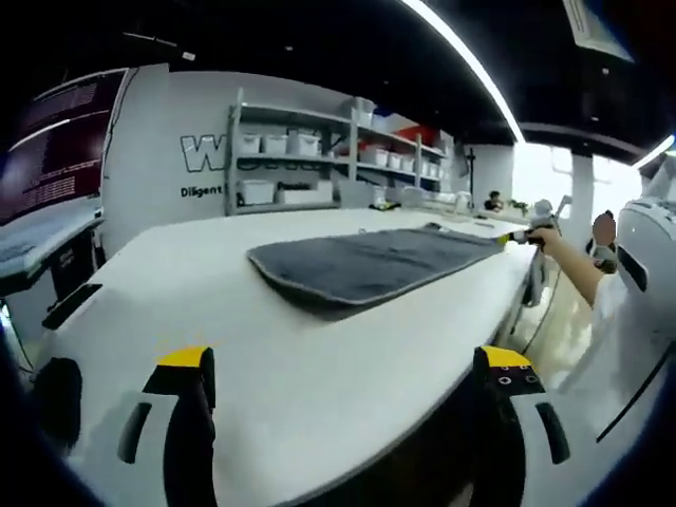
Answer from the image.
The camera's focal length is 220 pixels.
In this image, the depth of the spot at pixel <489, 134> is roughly 4.576 meters.
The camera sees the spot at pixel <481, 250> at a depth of 0.510 meters.
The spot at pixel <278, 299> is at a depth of 0.269 meters.
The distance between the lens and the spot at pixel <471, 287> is 0.309 meters.
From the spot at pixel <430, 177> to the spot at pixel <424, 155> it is 0.793 meters.
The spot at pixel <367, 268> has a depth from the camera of 0.352 meters.
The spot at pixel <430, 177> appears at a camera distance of 4.169 meters.
